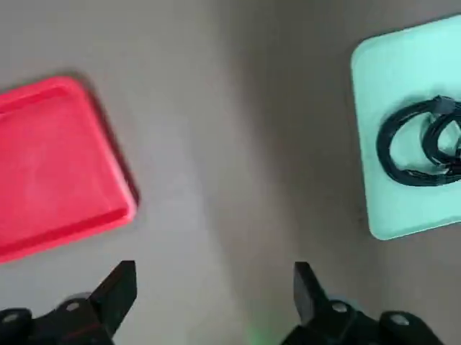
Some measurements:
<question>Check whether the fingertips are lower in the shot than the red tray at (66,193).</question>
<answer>Yes.</answer>
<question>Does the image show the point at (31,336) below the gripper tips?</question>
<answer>Yes.</answer>
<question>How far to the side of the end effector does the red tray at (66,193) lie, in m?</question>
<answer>Left: 0.288 meters.</answer>
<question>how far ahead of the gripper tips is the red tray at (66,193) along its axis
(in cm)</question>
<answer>~32.7 centimeters.</answer>
